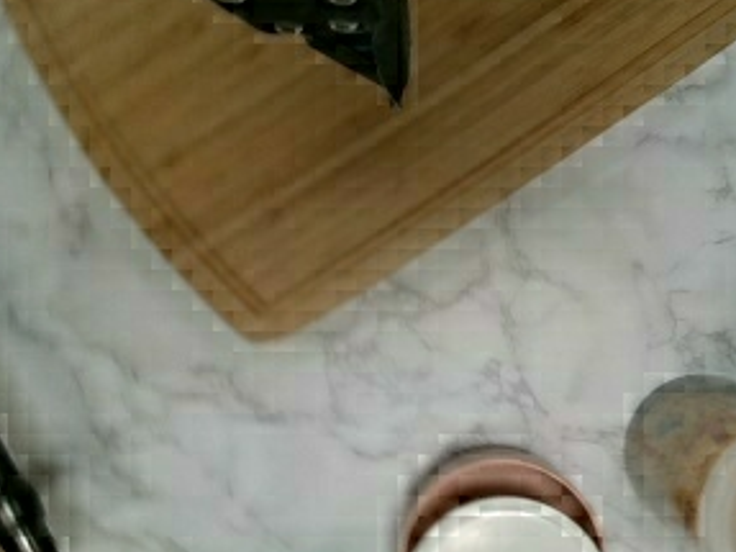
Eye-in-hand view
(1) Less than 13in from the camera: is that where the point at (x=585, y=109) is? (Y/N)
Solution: N.
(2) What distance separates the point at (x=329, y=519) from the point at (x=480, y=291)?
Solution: 6.6in.
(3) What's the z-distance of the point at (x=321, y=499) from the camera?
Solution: 19.3in.
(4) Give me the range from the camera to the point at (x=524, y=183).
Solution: 18.5in.
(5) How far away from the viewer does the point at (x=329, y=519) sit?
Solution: 19.3in.
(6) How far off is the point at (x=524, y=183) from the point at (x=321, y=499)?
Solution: 9.0in.
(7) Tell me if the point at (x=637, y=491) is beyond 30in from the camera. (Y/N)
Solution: N.
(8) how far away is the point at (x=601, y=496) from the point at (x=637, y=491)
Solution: 0.9in.
